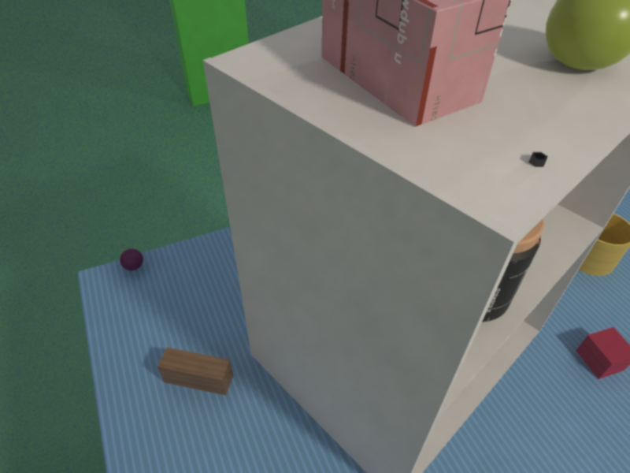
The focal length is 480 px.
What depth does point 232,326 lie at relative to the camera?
30.83 inches

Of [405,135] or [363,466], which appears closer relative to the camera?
[405,135]

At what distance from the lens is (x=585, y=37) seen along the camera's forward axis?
0.362 metres

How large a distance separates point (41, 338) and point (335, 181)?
1.586m

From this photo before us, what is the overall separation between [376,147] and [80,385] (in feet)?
4.841

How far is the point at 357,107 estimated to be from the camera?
356 millimetres

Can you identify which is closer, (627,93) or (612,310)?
(627,93)

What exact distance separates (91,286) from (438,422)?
0.611 meters

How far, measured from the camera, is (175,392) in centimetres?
70.4

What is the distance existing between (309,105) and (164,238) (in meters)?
1.667

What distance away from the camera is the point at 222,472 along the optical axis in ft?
2.057

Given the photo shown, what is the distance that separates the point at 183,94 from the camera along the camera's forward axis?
269.2 cm

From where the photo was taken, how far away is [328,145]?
0.337 metres

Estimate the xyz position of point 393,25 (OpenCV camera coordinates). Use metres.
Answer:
(0.052, -0.140, 0.318)

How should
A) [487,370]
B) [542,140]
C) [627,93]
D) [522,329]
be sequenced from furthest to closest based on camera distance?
1. [522,329]
2. [487,370]
3. [627,93]
4. [542,140]

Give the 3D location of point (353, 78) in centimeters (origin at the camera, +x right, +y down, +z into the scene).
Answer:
(3.0, -12.5, 38.1)

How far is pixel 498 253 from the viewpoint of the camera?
0.895 feet
